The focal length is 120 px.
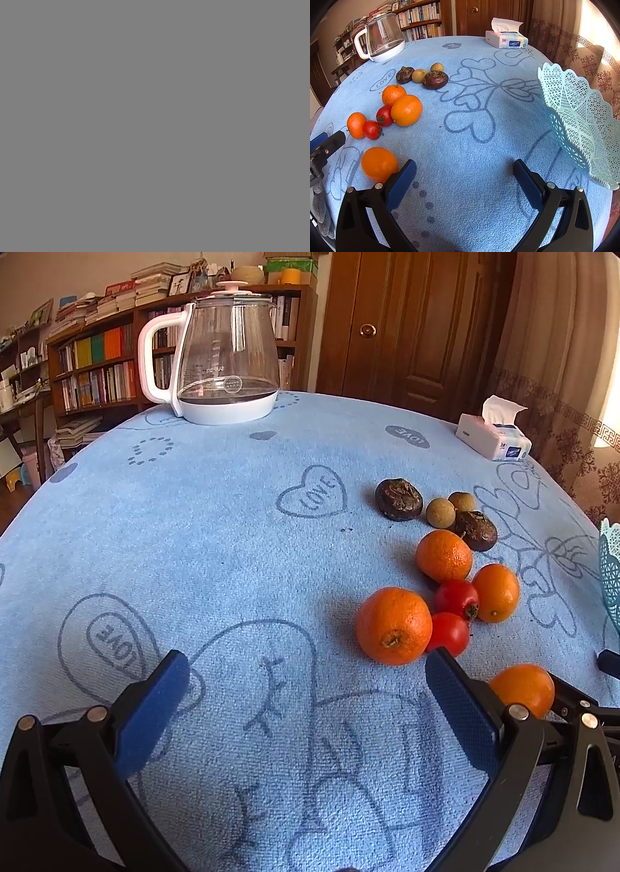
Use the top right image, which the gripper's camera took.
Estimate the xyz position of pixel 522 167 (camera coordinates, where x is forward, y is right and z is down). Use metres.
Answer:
(0.088, 0.050, 0.035)

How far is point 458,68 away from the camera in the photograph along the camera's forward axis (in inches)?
8.55

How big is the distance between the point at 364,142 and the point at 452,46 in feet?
1.131

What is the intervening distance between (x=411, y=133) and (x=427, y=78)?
3.58 inches

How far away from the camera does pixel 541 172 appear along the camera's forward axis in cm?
10.2

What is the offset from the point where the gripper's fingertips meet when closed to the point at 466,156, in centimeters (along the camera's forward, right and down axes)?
(-1.2, 0.1, -0.7)

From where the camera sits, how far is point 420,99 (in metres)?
0.170

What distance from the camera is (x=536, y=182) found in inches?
2.63

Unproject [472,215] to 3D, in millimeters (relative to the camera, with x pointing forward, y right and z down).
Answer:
(83, 8, 77)

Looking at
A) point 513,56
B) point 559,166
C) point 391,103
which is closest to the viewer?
point 559,166

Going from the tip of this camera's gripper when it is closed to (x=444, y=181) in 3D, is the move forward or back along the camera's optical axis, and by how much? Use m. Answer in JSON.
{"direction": "back", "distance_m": 0.026}

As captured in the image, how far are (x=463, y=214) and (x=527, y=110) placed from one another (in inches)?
6.00

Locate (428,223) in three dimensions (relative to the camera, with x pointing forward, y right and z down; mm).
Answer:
(77, -31, 86)

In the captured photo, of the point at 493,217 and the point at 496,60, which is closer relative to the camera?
the point at 493,217

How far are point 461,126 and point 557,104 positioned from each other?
0.167 m

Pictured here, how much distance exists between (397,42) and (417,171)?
0.447 m

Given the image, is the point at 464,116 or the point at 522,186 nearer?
the point at 522,186

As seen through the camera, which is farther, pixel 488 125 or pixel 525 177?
pixel 488 125

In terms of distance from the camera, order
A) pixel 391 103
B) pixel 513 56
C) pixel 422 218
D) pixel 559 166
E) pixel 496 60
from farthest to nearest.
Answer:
pixel 513 56
pixel 496 60
pixel 391 103
pixel 559 166
pixel 422 218

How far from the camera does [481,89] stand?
0.176 metres

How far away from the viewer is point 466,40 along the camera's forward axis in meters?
0.350

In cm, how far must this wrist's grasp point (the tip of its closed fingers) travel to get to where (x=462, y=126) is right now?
3.8

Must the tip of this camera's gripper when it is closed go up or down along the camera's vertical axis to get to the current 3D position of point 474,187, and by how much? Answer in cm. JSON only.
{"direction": "down", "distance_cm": 1.9}

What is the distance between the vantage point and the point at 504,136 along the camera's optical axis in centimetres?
12.9

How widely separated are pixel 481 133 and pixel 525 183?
0.238 ft

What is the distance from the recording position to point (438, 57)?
257 mm

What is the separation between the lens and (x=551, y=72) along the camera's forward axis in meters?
0.143
